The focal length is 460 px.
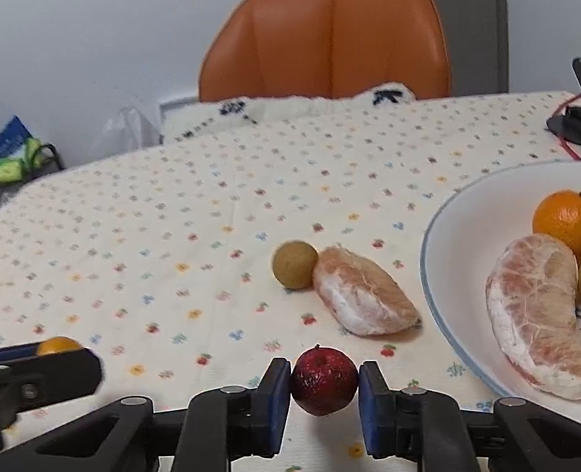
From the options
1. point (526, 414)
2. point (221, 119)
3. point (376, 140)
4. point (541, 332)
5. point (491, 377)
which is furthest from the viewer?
point (221, 119)

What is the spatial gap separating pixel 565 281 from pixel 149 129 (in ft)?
5.316

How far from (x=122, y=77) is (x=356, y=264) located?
1.698 meters

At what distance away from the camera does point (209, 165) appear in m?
0.438

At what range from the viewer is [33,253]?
35.9cm

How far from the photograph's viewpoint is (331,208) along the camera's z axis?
0.318 m

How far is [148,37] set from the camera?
1.566m

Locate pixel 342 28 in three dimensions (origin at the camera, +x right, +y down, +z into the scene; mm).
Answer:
(87, -377, 766)

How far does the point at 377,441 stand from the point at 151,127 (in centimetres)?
168.1

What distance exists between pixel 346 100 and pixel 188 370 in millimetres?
609

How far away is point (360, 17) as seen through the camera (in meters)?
0.735

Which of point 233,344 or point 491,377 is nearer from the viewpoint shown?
point 491,377

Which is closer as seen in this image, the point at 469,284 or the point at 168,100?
the point at 469,284

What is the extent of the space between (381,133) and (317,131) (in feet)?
0.224

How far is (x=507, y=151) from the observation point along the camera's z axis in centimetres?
35.7

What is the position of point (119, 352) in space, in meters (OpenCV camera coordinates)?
(-0.095, 0.062, 0.233)

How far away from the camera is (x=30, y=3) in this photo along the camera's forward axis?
144.7 cm

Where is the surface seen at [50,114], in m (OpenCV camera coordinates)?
(-1.016, -0.518, 1.693)

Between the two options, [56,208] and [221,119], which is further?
[221,119]

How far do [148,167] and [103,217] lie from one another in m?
0.104

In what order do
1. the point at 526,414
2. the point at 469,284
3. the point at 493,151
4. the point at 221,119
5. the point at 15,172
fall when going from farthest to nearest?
1. the point at 15,172
2. the point at 221,119
3. the point at 493,151
4. the point at 469,284
5. the point at 526,414

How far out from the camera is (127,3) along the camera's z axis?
4.886 feet

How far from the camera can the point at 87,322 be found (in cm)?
26.1
